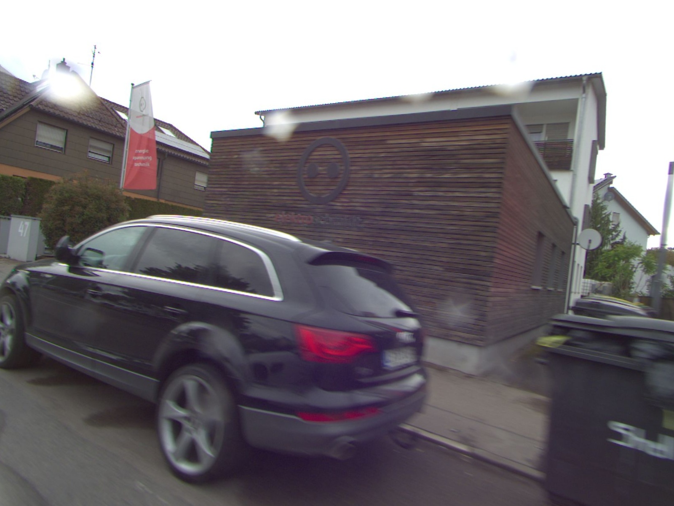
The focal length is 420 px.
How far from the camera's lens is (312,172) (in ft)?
26.5

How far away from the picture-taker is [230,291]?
296cm

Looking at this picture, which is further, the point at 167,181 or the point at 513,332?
the point at 167,181

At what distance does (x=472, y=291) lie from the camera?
6150mm

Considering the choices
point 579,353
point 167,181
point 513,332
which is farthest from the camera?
point 167,181

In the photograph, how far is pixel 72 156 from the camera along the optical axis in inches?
862

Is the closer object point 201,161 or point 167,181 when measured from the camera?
point 167,181

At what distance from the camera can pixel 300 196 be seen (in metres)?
8.21

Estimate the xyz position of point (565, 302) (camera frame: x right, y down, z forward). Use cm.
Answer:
(827, 171, 1452)

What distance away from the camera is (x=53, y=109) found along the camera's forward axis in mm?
21124

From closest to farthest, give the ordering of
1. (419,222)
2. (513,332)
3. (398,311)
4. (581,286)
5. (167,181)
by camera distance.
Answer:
(398,311) < (419,222) < (513,332) < (581,286) < (167,181)

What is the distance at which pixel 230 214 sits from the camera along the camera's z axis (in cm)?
934

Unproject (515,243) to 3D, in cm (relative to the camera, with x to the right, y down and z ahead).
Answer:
(308, -16, 700)

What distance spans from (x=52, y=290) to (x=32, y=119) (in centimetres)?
2048

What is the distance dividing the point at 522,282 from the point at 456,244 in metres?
2.60

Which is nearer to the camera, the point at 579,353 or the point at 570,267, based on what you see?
the point at 579,353

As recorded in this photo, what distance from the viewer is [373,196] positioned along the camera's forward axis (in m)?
7.24

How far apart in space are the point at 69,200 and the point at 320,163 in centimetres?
1187

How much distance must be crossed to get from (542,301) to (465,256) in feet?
16.7

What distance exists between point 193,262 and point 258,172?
19.6ft

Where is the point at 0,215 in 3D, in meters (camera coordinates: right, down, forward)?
(-12.48, -1.33, 16.34)

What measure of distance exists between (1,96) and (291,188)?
72.8ft

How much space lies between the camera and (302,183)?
8213 millimetres
